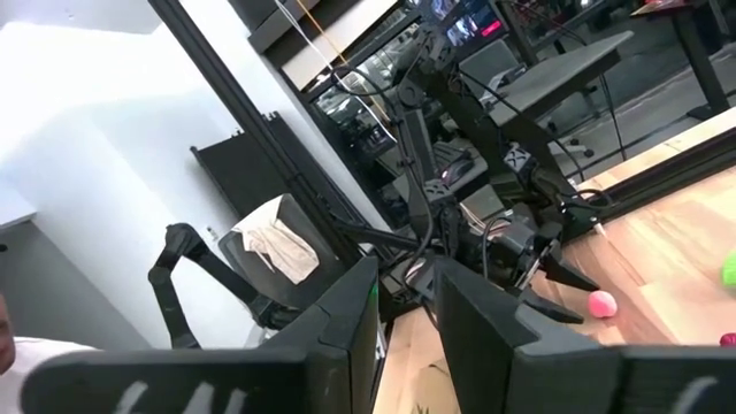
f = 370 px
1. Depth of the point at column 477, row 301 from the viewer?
75 mm
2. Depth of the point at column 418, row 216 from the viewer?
545 mm
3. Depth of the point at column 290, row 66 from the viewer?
3443 mm
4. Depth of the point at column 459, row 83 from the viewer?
577 mm
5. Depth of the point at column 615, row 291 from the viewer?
476 mm
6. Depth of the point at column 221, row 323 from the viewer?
3112 mm
